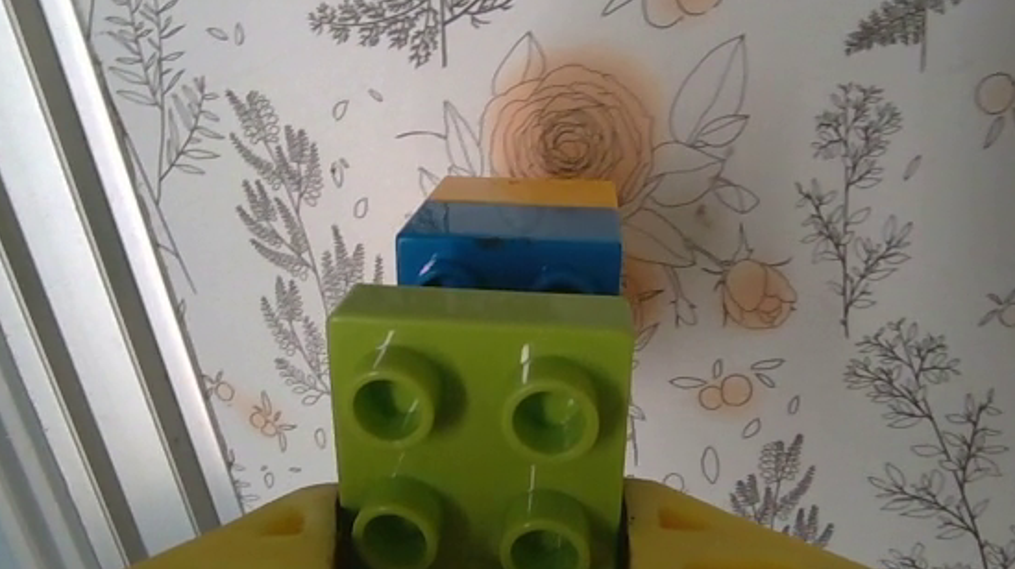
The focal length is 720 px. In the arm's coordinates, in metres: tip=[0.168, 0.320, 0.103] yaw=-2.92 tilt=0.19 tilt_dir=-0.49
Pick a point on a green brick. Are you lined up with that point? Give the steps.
Green brick: at (483, 453)
Where the gripper would land: (478, 525)
Gap right in the image ≈ 0.002 m
Gap up in the image ≈ 0.017 m
Image right, in the arm's axes = (cos(yaw), sin(yaw)) = (cos(-2.92), sin(-2.92)) = (-0.976, -0.220)
Image up, in the arm's axes = (-sin(yaw), cos(yaw)) = (0.220, -0.976)
Move = gap right · image right + gap up · image up = 0.002 · (-0.976, -0.220) + 0.017 · (0.220, -0.976) = (0.002, -0.017) m
Target = tip + move = (0.168, 0.320) + (0.002, -0.017) = (0.170, 0.303) m
Distance to move = √(0.002² + (-0.017)²) = 0.017 m
Lined up (within 0.02 m)? 0.017 < 0.02, so yes
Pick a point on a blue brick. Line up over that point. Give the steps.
Blue brick: at (511, 257)
Where the gripper would land: (478, 525)
Gap right in the image ≈ 0.002 m
Gap up in the image ≈ 0.031 m
Image right, in the arm's axes = (cos(yaw), sin(yaw)) = (cos(-2.92), sin(-2.92)) = (-0.976, -0.220)
Image up, in the arm's axes = (-sin(yaw), cos(yaw)) = (0.220, -0.976)
Move = gap right · image right + gap up · image up = 0.002 · (-0.976, -0.220) + 0.031 · (0.220, -0.976) = (0.005, -0.031) m
Target = tip + move = (0.168, 0.320) + (0.005, -0.031) = (0.173, 0.289) m
Distance to move = √(0.005² + (-0.031)²) = 0.031 m
Lined up to begin with (within 0.02 m)? 0.031 ≥ 0.02, so no
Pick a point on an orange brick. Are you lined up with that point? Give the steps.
Orange brick: at (525, 193)
Where the gripper would land: (478, 525)
Gap right in the image ≈ 0.002 m
Gap up in the image ≈ 0.033 m
Image right, in the arm's axes = (cos(yaw), sin(yaw)) = (cos(-2.92), sin(-2.92)) = (-0.976, -0.220)
Image up, in the arm's axes = (-sin(yaw), cos(yaw)) = (0.220, -0.976)
Move = gap right · image right + gap up · image up = 0.002 · (-0.976, -0.220) + 0.033 · (0.220, -0.976) = (0.005, -0.033) m
Target = tip + move = (0.168, 0.320) + (0.005, -0.033) = (0.173, 0.287) m
Distance to move = √(0.005² + (-0.033)²) = 0.033 m
Lined up (within 0.02 m)? 0.033 ≥ 0.02, so no
